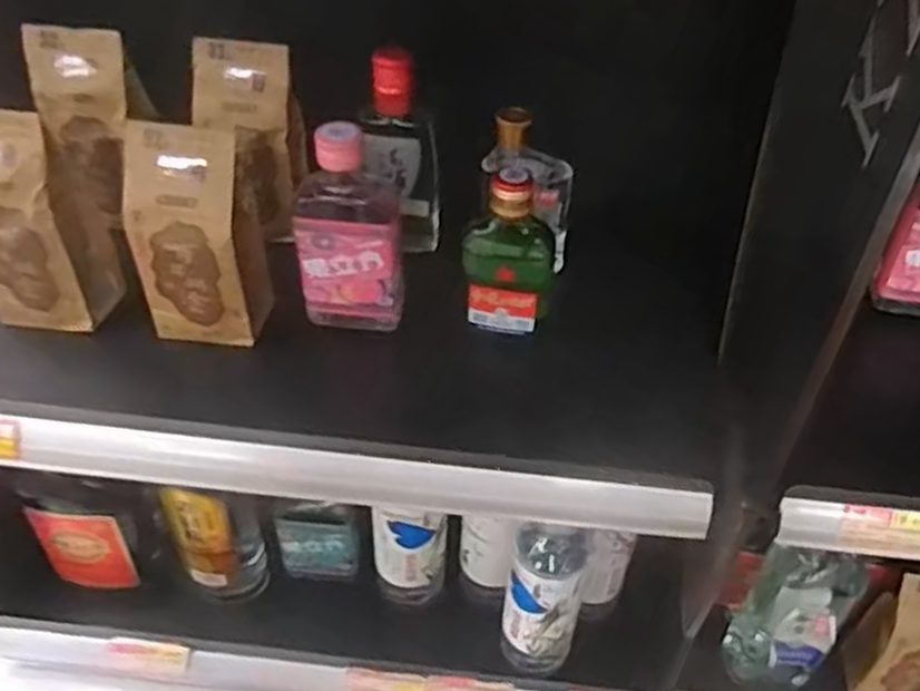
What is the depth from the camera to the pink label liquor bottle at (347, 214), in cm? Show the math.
Edge pixels: (339, 120), (352, 329)
True size across the line of sight ≈ 14.0 cm
Apparent size = √((352 - 339)² + (329 - 120)²) = 209 px
Focal length ≈ 840 px
Distance = focal length × true size / apparent size = 840 × 14.0 / 209 = 56.3 cm
